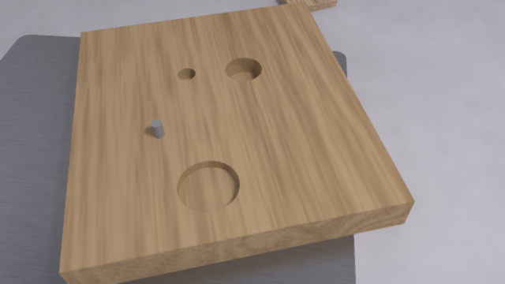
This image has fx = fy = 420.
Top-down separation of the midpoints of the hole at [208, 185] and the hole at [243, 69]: 106 millimetres
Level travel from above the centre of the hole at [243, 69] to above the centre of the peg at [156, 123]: 83 millimetres
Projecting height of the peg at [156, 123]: 11 millimetres
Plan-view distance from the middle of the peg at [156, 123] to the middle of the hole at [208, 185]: 53 millimetres
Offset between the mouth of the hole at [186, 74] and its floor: 9 millimetres
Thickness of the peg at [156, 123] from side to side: 7 millimetres
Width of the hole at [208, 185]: 37 millimetres
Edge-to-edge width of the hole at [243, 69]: 27 millimetres
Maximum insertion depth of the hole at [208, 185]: 7 millimetres
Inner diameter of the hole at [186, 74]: 13 millimetres
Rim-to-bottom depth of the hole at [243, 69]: 14 millimetres
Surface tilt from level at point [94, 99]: 0°
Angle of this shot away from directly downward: 41°
